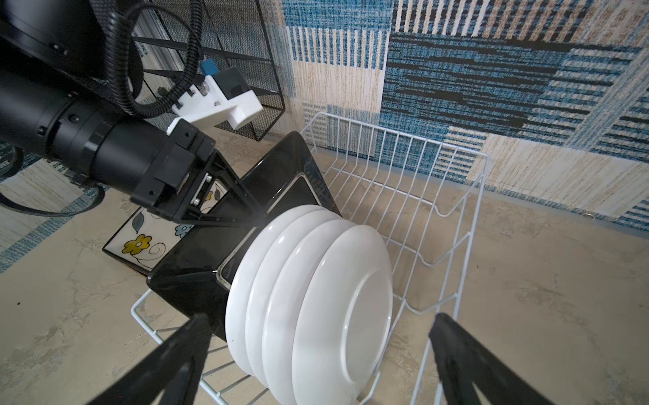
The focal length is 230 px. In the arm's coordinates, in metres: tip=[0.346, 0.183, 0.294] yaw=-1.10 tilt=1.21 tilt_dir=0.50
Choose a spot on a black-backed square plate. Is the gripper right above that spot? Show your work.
Black-backed square plate: at (189, 280)
Going straight down, the gripper lands at: (332, 379)
Offset right in the image ≈ -0.119 m
Offset up in the image ≈ 0.061 m
Image right, in the arm's axes = (cos(yaw), sin(yaw)) = (cos(-1.10), sin(-1.10)) = (0.454, -0.891)
Image up, in the arm's axes = (-sin(yaw), cos(yaw)) = (0.891, 0.454)
Move = offset right * image right + offset up * image up = -0.119 * (0.454, -0.891) + 0.061 * (0.891, 0.454) = (0.000, 0.134) m
Goal = tip + move = (0.346, 0.183) + (0.000, 0.134) = (0.346, 0.317) m
Distance to move = sqrt(0.000^2 + 0.134^2) = 0.134 m
Lined up (within 0.02 m)? 0.134 >= 0.02, so no
